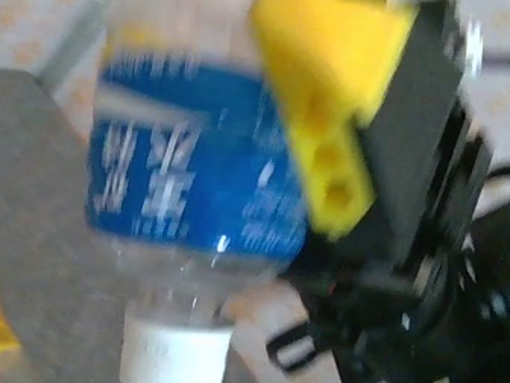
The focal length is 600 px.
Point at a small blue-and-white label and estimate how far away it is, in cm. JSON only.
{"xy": [190, 169], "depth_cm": 14.3}
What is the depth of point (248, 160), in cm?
14.5
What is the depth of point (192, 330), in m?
0.162
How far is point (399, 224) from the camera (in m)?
0.149
